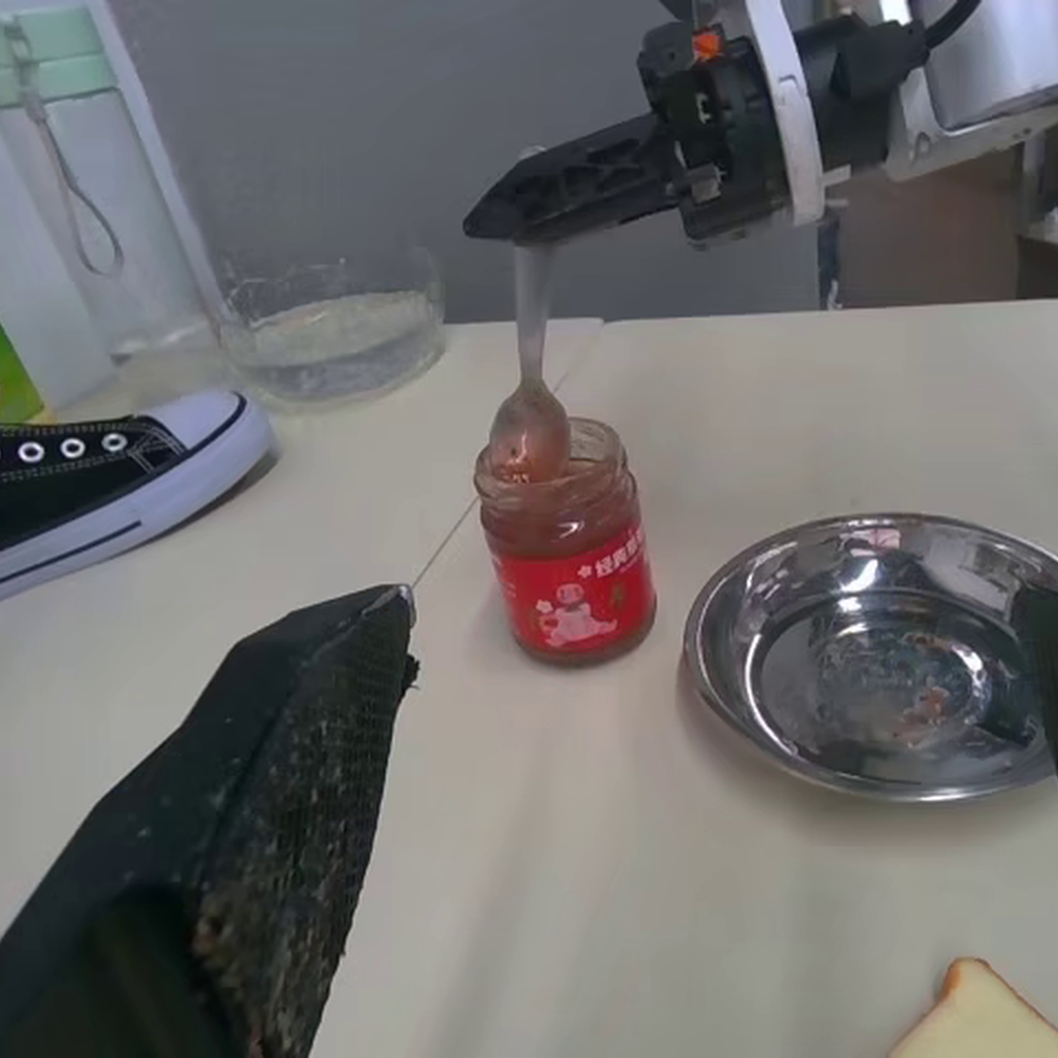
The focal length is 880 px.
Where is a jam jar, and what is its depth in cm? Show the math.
Position in the image: (567, 534)
Endpoints: (494, 563), (640, 526)
Size in the image = √((640 - 494)² + (563 - 526)²) = 151 px
Actual size ≈ 5.2 cm
Depth = focal length · actual size / size in the image = 880 · 5.2 / 151 = 30.3 cm
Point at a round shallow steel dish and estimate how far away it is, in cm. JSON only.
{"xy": [851, 640], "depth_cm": 31.0}
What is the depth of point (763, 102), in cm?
24.8
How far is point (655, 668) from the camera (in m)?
0.32
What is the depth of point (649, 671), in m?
0.32
